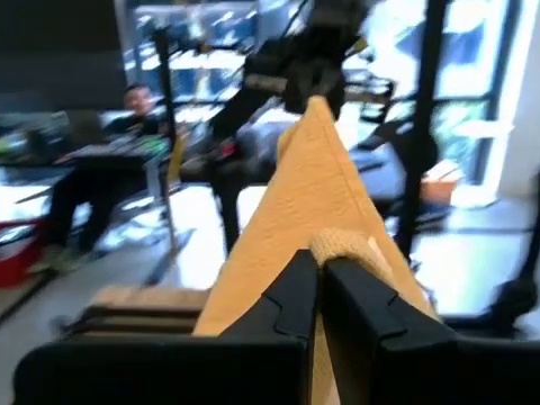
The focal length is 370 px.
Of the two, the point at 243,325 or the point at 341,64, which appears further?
the point at 341,64

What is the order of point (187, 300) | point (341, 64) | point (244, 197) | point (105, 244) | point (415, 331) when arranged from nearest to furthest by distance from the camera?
1. point (415, 331)
2. point (341, 64)
3. point (244, 197)
4. point (187, 300)
5. point (105, 244)

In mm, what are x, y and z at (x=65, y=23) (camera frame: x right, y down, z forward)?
(-1414, -1243, 2548)

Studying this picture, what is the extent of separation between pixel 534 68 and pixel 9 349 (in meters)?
3.961

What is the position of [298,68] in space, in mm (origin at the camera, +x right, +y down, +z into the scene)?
(34, -160, 434)

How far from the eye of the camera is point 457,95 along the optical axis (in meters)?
3.025

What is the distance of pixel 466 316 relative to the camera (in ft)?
2.906

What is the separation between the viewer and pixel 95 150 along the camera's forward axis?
90.88 inches

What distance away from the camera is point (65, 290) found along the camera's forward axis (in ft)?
7.753

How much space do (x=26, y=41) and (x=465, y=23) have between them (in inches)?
128.11

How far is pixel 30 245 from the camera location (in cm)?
255.8

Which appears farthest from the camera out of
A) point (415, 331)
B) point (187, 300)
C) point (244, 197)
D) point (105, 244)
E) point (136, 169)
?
point (105, 244)

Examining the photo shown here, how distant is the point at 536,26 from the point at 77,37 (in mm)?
3357

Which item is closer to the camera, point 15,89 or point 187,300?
point 187,300

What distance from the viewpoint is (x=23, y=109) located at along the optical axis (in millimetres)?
2723

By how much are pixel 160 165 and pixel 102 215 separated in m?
0.616

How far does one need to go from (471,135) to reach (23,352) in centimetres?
356.9

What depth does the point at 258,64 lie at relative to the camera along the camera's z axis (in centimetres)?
44.7

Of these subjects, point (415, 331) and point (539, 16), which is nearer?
point (415, 331)

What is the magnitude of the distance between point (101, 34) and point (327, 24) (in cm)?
266.4

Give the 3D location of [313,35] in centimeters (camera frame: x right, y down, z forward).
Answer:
(5.5, -21.0, 45.7)

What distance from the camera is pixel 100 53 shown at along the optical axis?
8.604ft

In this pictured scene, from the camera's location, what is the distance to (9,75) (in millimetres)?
2648
